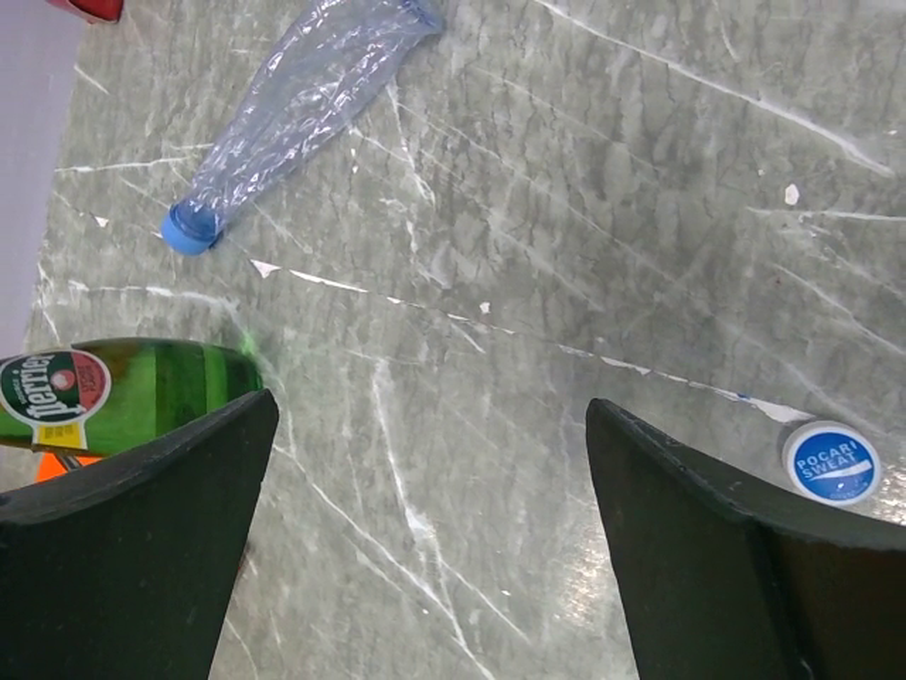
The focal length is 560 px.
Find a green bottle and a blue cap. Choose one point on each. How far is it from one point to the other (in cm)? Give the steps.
Green bottle: pixel (102, 397), depth ~ 26.8 cm
Blue cap: pixel (190, 233), depth ~ 36.2 cm
Offset in the image plane ~ 9.9 cm
Depth offset = 36.2 - 26.8 = 9.4 cm
Total distance = sqrt(offset in the image plane**2 + depth offset**2) = sqrt(9.9**2 + 9.4**2) = 13.7 cm
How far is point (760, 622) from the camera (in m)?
0.065
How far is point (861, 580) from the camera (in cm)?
4.9
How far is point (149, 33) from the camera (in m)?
0.433
